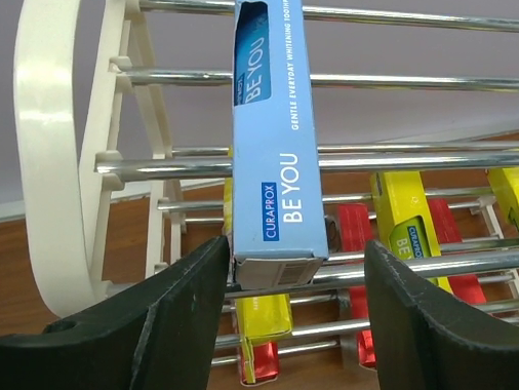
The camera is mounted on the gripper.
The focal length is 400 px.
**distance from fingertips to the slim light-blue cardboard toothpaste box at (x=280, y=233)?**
about 1.5 cm

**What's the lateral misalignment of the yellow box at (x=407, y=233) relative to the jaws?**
right 8.5 cm

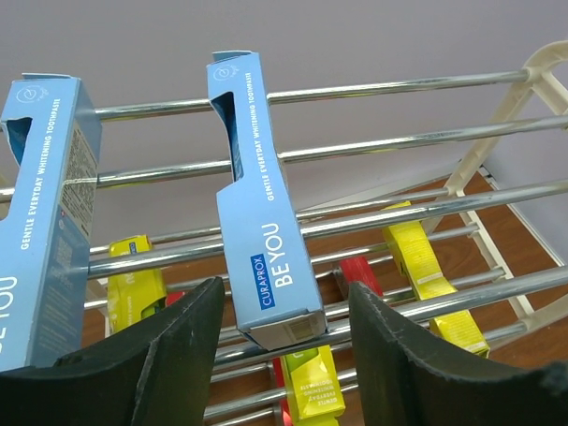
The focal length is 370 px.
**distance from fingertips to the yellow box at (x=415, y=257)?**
about 22.2 cm

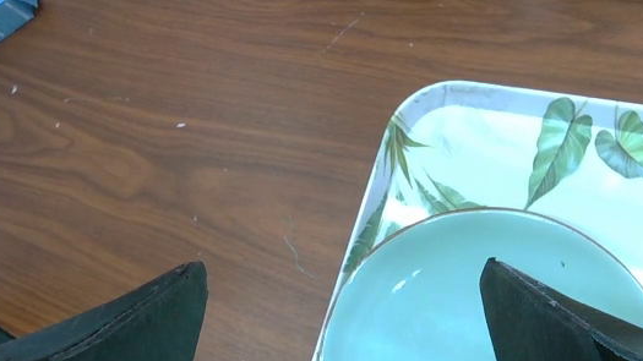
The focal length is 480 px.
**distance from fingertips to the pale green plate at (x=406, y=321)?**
about 16.8 cm

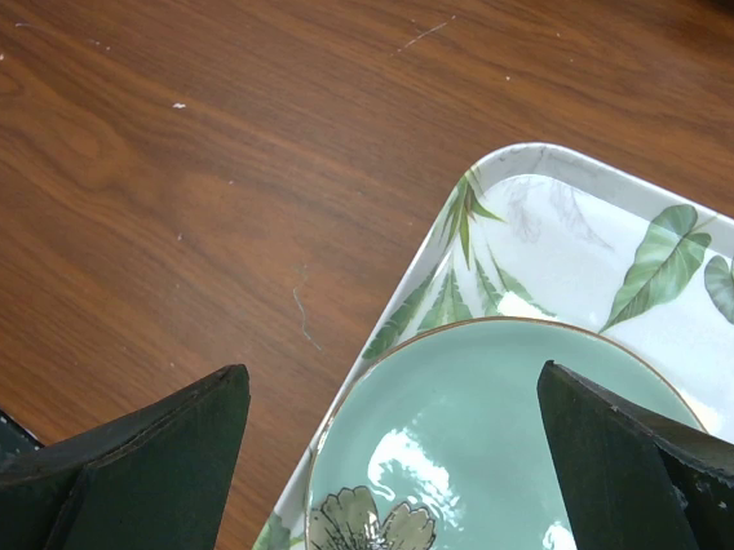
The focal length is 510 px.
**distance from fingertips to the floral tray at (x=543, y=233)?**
about 15.8 cm

